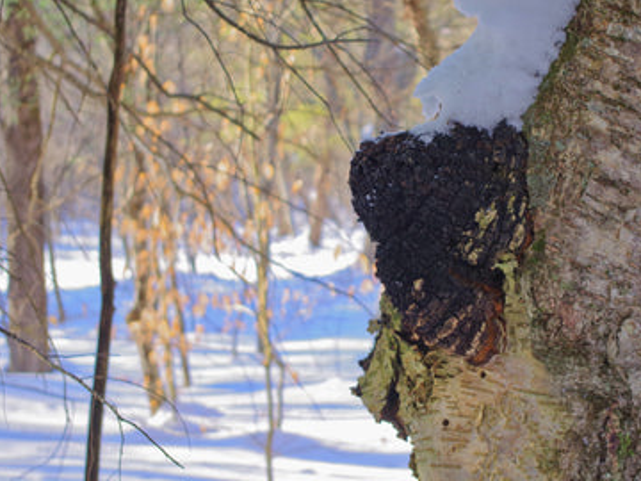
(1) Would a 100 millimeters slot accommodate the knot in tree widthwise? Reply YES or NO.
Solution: NO
